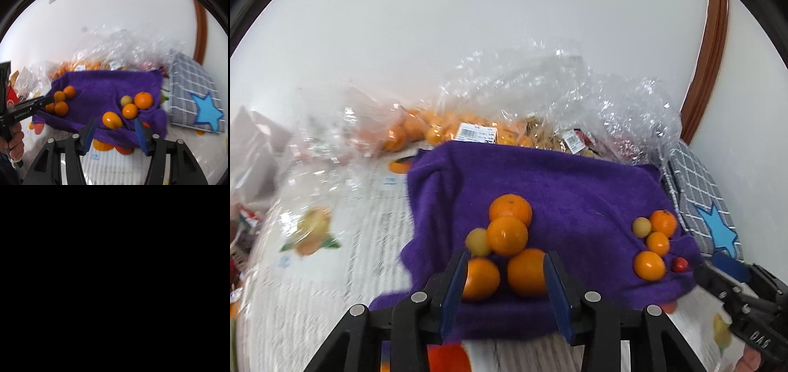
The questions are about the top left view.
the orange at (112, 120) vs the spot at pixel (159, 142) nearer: spot at pixel (159, 142)
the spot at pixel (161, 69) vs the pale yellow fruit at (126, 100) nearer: pale yellow fruit at (126, 100)
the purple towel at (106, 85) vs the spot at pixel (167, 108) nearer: spot at pixel (167, 108)
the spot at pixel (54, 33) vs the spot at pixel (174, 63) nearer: spot at pixel (174, 63)
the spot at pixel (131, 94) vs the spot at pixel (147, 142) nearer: spot at pixel (147, 142)
